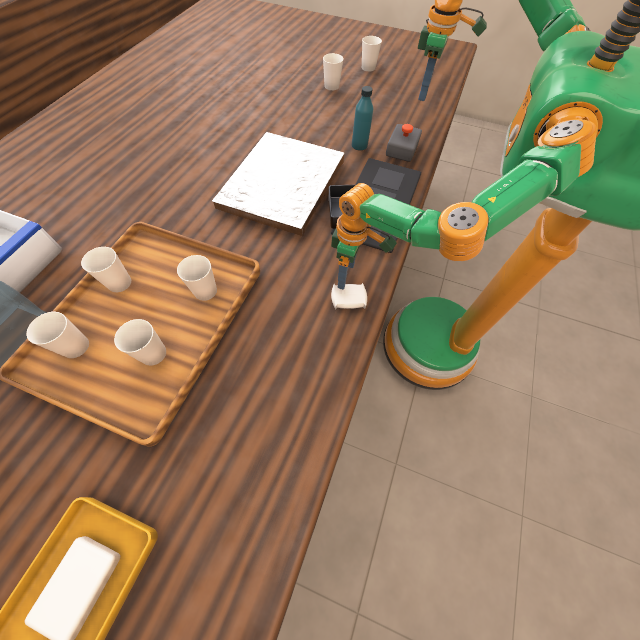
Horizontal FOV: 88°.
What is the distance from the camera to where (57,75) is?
164.7cm

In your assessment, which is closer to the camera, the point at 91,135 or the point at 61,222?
the point at 61,222

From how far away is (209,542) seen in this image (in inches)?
22.87

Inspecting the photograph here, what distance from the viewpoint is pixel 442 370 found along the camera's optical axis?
135.2 centimetres

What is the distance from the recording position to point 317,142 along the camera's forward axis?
113.7 cm

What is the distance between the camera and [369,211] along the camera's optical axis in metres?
0.59

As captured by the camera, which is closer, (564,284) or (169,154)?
(169,154)

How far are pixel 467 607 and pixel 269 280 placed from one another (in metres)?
1.29

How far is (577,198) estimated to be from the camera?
63.5 centimetres

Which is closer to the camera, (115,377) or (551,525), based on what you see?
(115,377)

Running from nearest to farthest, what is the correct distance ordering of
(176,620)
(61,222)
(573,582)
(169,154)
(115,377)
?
1. (176,620)
2. (115,377)
3. (61,222)
4. (169,154)
5. (573,582)

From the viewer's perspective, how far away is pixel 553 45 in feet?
2.09

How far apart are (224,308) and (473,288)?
1.44m

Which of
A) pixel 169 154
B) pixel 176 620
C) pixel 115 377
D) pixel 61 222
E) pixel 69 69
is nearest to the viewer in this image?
pixel 176 620

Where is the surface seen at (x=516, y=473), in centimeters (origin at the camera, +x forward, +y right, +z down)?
(133.7, 79.5, 62.1)

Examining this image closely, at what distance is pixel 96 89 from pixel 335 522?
73.98 inches

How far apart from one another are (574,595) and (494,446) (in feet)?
1.69

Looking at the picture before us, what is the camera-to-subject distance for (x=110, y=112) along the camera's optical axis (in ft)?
3.92

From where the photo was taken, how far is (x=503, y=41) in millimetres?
2122

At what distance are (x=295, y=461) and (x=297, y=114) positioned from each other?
1179 mm

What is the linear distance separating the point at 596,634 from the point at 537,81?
1.66m

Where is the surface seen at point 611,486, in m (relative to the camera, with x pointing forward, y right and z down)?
(1.322, 1.167, 0.666)

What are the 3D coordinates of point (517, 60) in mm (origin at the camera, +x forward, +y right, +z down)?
(2173, 1299, -1707)
